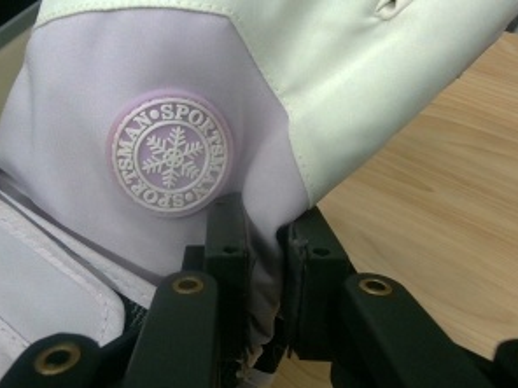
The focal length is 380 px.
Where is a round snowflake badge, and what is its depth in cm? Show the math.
Location: (170, 156)
Opposite edges: (112, 155), (230, 155)
Size in pixels = 230 - 112 = 118 px
Physical size ≈ 2.7 cm
Distance = focal length * physical size / size in pixels = 380 * 2.7 / 118 = 8.7 cm
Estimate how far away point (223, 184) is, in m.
0.093
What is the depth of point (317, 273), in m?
0.076
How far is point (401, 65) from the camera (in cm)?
8.1
